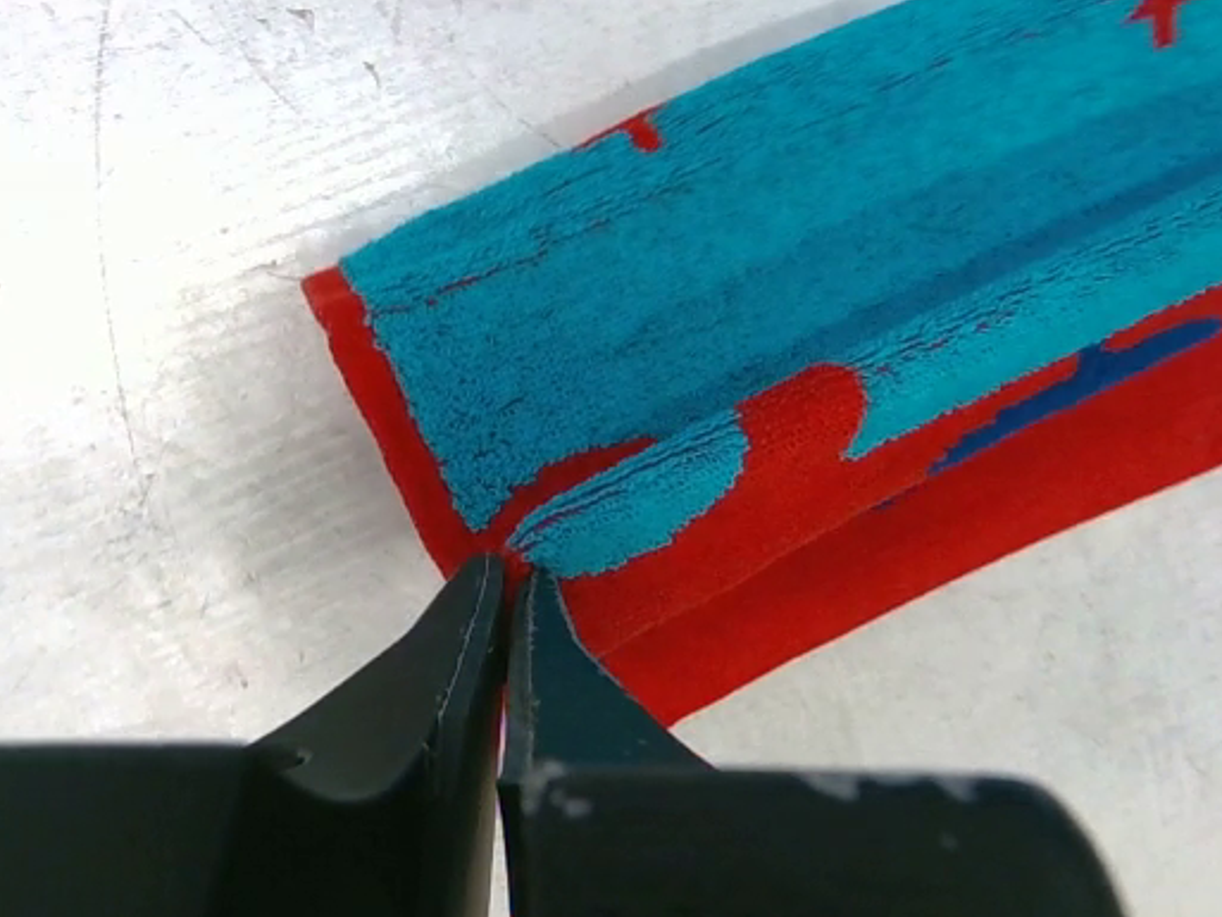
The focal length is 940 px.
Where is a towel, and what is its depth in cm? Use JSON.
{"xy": [927, 289], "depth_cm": 20.0}
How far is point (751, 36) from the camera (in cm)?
20.9
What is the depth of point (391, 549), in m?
0.221
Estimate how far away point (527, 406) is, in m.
0.196
